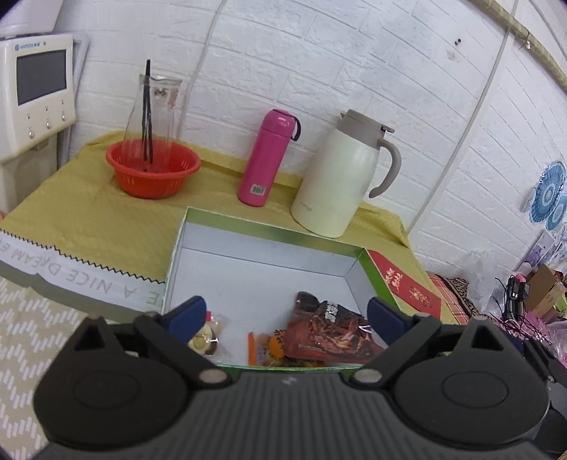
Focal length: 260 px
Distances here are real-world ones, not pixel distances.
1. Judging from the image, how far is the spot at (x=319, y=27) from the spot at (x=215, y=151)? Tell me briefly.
Best guess: 35.9 centimeters.
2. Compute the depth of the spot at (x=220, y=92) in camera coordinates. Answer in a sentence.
The camera is 47.7 centimeters from the spot at (x=220, y=92).
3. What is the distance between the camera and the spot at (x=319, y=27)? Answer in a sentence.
It's 41.6 centimeters away.
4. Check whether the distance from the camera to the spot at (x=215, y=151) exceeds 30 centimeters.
yes
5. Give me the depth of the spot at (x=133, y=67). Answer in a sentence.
The camera is 40.2 centimeters from the spot at (x=133, y=67).
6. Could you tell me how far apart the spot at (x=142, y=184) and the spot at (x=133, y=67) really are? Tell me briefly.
About 29.1 centimeters, straight-line.
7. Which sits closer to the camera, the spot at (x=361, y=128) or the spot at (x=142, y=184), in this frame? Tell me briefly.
Closer: the spot at (x=142, y=184)
